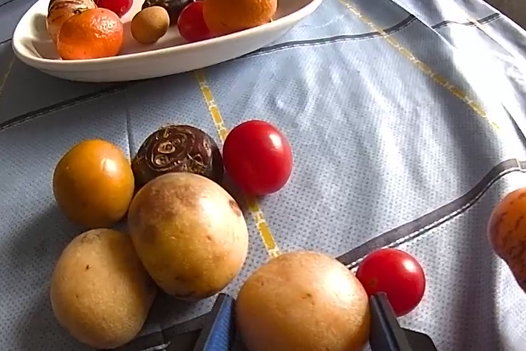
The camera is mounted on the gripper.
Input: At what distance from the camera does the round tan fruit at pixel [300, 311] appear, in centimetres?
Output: 10.4 centimetres
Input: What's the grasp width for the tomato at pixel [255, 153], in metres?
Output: 0.028 metres
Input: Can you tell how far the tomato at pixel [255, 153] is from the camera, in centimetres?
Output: 14.6 centimetres
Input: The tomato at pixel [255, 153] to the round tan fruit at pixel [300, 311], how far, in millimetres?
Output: 71 millimetres
